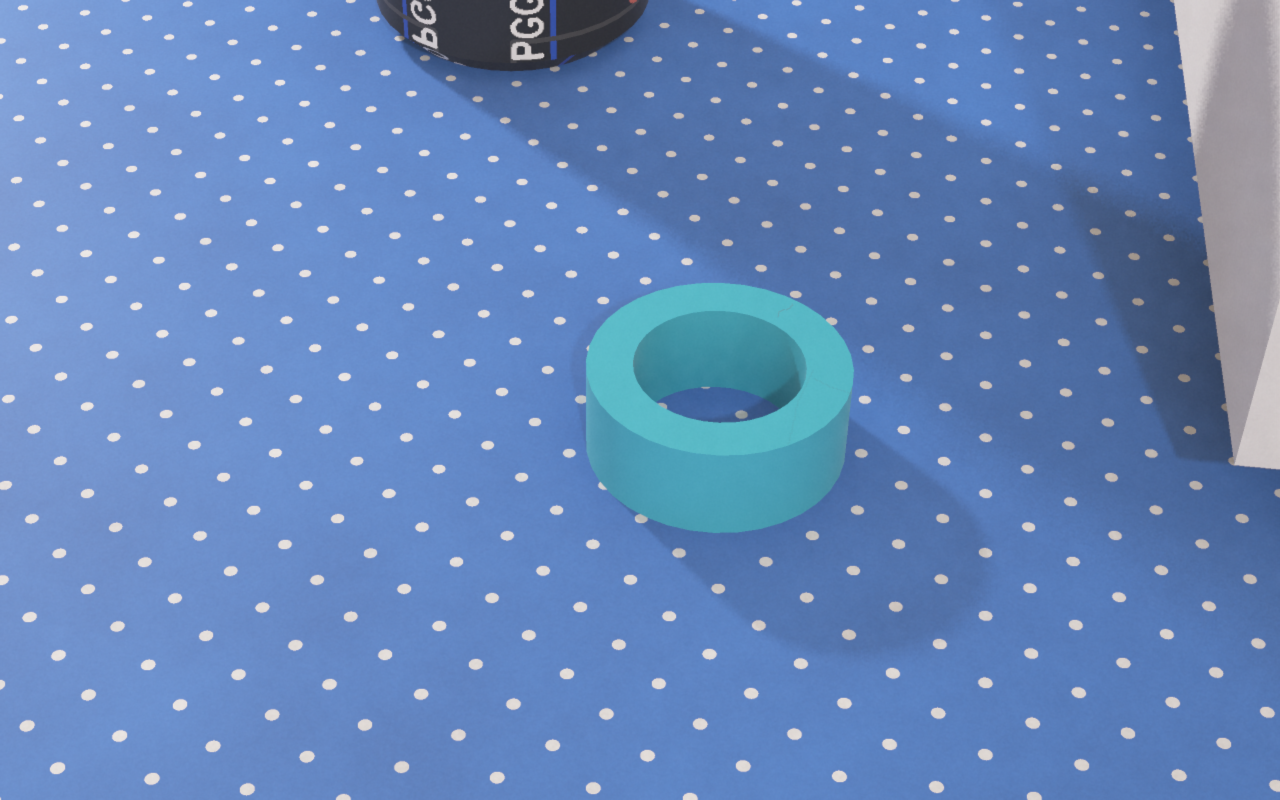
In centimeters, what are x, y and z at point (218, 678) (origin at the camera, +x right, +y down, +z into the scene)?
(-7.1, 4.7, 35.4)

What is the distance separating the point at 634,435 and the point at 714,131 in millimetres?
127

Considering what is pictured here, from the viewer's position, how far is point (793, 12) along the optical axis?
520mm

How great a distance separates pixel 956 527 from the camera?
38.5 cm

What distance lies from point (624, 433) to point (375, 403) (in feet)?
0.19

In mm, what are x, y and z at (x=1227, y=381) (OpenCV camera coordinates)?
(107, -3, 383)

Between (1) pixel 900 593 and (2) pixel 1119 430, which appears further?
(2) pixel 1119 430

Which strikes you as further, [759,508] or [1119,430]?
[1119,430]

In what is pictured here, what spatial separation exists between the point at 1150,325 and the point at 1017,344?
0.03m

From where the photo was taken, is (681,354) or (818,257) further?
(818,257)

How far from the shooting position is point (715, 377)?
411mm

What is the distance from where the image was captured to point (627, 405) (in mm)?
379

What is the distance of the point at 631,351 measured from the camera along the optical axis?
15.39 inches

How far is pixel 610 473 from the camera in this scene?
0.39 metres

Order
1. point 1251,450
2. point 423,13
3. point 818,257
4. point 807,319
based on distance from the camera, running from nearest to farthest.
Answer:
1. point 1251,450
2. point 807,319
3. point 818,257
4. point 423,13

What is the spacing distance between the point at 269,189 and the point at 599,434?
118 mm

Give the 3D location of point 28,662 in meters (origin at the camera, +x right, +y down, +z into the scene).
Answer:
(-0.103, 0.044, 0.356)

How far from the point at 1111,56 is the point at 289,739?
273 millimetres

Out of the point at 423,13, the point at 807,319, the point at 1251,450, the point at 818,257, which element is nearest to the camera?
the point at 1251,450

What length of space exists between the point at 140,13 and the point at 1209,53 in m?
0.25

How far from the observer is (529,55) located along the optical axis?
489mm

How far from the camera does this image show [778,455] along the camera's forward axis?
1.223 ft

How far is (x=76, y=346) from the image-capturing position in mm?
419
